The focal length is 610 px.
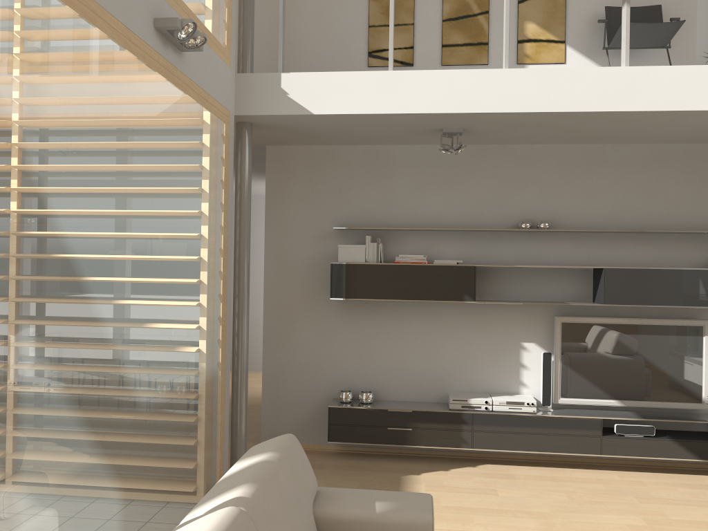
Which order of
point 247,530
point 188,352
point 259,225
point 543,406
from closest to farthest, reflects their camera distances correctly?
point 247,530, point 188,352, point 543,406, point 259,225

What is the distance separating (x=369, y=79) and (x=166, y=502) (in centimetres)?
299

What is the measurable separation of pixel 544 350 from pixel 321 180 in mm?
2431

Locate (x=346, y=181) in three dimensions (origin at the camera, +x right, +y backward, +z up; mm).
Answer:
(-64, -5422, 743)

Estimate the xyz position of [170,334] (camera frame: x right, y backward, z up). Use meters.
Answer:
(-1.00, -3.35, -0.38)

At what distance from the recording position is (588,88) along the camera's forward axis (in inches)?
163

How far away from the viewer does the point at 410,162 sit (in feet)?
17.6

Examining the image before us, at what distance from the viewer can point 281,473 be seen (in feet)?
7.97

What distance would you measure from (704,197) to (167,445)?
15.0ft

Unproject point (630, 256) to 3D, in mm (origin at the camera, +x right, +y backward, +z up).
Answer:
(2328, -5154, 78)

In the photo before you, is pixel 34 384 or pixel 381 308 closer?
pixel 34 384

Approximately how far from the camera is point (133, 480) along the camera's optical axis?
2935 mm

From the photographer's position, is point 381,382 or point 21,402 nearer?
point 21,402

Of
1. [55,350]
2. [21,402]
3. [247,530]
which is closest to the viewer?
[247,530]

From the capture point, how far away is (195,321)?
12.2 feet

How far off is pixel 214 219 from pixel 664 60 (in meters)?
3.95

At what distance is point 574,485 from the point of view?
183 inches

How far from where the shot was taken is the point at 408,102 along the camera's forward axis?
4.27 m

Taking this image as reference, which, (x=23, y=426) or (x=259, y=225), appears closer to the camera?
(x=23, y=426)

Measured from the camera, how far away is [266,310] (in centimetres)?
549

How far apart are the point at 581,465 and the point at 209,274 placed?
3.46m

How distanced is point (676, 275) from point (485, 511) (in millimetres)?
2396

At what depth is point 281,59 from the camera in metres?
4.42
